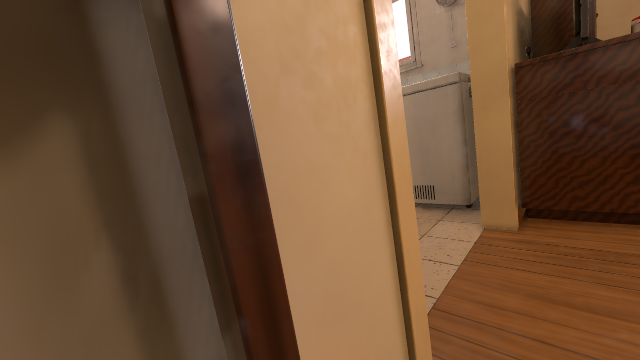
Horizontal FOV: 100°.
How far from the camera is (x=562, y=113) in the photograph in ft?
4.09

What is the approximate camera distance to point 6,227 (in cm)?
14.3

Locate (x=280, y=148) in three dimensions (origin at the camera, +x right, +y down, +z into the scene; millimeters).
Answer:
(-41, -33, 278)

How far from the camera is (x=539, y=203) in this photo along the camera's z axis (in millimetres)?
1380

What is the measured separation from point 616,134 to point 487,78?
1.879ft

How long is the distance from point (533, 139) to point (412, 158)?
26.45 inches

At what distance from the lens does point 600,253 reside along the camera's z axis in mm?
1019

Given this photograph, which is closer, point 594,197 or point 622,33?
point 594,197

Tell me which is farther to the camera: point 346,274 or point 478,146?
point 478,146

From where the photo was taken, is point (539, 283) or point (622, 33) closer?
point (539, 283)

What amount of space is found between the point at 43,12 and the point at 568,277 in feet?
4.36

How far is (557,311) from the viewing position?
77.4 cm

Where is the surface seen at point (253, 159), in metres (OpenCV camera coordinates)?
(-0.043, -0.013, 0.174)

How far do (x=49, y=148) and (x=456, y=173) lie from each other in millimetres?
1835

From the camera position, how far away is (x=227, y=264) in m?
0.16

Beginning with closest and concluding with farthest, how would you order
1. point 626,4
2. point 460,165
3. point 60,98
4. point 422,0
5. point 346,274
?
point 60,98 → point 346,274 → point 460,165 → point 626,4 → point 422,0

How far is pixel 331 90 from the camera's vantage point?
33.9 cm

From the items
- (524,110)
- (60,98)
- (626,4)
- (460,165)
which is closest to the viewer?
(60,98)

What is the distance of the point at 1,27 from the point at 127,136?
2.99 inches

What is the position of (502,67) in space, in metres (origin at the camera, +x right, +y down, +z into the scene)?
(0.820, -0.505, 1.204)

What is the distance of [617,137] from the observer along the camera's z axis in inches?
45.25

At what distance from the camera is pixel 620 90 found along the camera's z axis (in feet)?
3.66

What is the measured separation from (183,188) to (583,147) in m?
1.67
